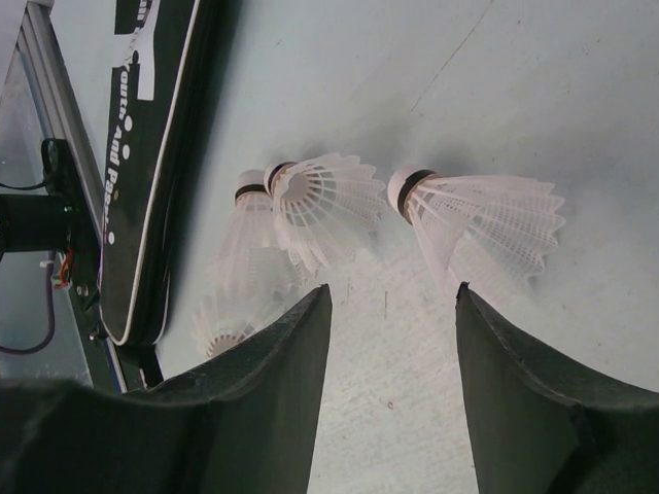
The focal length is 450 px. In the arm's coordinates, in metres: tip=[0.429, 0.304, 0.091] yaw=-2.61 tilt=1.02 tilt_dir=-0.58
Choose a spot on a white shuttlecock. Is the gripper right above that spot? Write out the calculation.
White shuttlecock: at (324, 189)
Where the gripper would land: (487, 279)
Offset right in the picture ≈ -0.071 m
Offset up in the picture ≈ 0.044 m
Picture right, in the arm's axes = (cos(yaw), sin(yaw)) = (cos(-2.61), sin(-2.61)) = (-0.862, -0.507)
Picture up, in the arm's axes = (-sin(yaw), cos(yaw)) = (0.507, -0.862)
Move = offset right * picture right + offset up * picture up = -0.071 * (-0.862, -0.507) + 0.044 * (0.507, -0.862) = (0.084, -0.002) m
Target = tip + move = (0.429, 0.304) + (0.084, -0.002) = (0.513, 0.302) m
Distance to move = sqrt(0.084^2 + (-0.002)^2) = 0.084 m
Lined up (within 0.02 m)? 0.084 >= 0.02, so no
